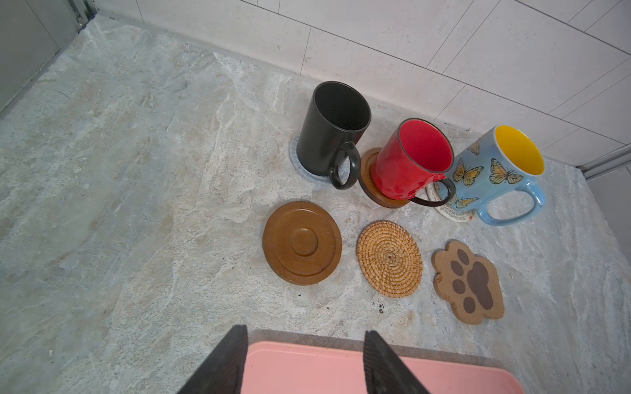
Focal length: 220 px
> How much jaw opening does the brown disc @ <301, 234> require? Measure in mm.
109mm
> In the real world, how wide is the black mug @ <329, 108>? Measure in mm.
77mm
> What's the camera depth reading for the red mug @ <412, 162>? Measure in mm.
290mm
